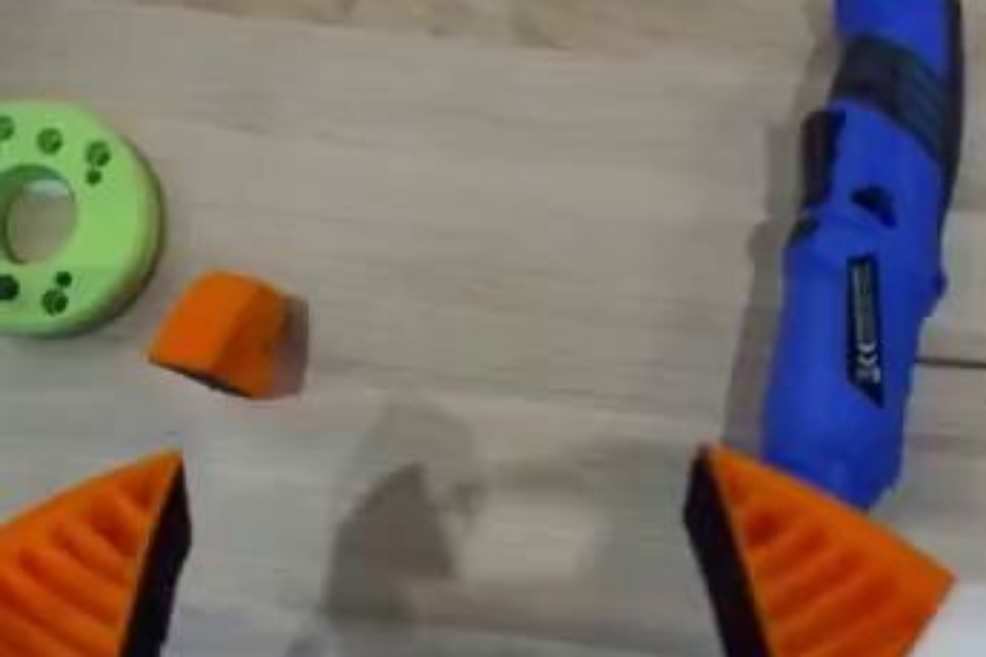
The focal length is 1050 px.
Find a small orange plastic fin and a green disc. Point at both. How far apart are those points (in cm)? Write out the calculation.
Small orange plastic fin: at (230, 315), depth ≈ 33.2 cm
Green disc: at (27, 144), depth ≈ 39.1 cm
Difference across the image ≈ 11.2 cm
Depth difference = 39.1 - 33.2 = 5.9 cm
Total distance = √(difference across the image² + depth difference²) = √(11.2² + 5.9²) = 12.7 cm
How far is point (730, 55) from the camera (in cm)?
40.2
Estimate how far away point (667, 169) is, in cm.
40.0
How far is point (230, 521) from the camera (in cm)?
39.9
